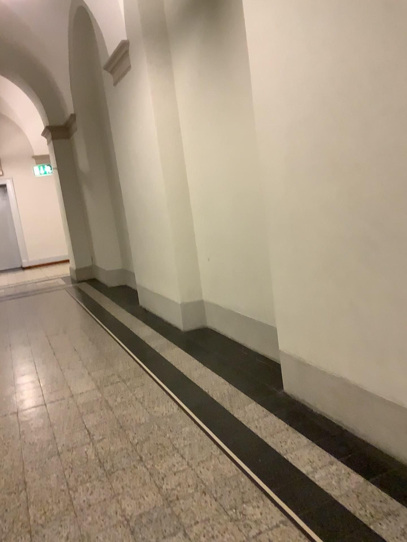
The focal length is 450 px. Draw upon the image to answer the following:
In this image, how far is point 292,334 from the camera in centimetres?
288

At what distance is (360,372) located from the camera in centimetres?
234

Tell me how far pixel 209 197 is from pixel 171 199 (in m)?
0.56

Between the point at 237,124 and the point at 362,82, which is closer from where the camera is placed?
the point at 362,82

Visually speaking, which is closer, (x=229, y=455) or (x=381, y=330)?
(x=381, y=330)

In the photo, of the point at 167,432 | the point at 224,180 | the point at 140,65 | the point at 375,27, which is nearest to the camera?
the point at 375,27

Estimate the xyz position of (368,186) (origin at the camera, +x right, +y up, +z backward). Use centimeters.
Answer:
(76, 36, -205)

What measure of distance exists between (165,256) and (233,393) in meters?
2.01

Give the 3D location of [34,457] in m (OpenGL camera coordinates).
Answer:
(-0.99, -1.13, -2.65)

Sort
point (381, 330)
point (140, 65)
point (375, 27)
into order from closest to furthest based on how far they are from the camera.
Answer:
point (375, 27), point (381, 330), point (140, 65)

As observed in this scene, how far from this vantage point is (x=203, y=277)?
464 cm

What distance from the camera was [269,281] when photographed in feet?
11.3

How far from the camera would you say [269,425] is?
266 cm

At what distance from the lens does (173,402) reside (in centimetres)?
312

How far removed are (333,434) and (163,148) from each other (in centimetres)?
314

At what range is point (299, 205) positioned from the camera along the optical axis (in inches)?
101

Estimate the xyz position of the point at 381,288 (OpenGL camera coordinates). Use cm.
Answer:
(83, -11, -210)

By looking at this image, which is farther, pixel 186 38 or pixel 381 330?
pixel 186 38

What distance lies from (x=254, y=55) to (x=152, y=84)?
2.00m

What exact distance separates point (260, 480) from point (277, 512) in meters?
0.22

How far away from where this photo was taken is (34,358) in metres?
4.47

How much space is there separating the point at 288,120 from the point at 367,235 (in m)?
0.82

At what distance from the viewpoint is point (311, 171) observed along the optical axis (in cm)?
241
